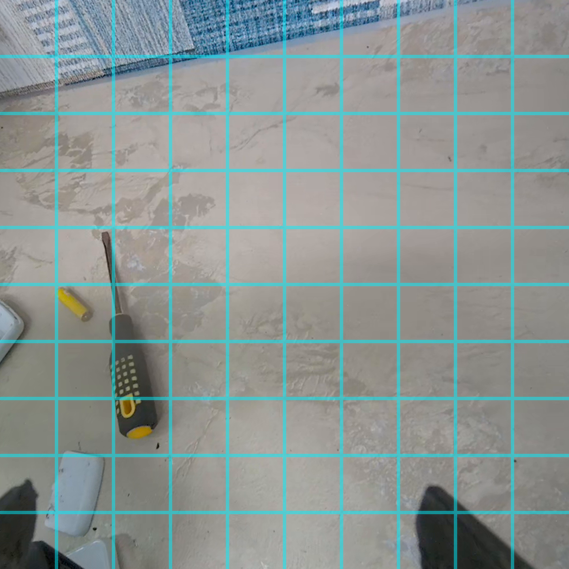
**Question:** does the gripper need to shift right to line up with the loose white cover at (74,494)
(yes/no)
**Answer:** no

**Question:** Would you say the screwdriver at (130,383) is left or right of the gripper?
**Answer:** left

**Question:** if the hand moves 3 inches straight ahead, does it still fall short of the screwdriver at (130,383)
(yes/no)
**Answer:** yes

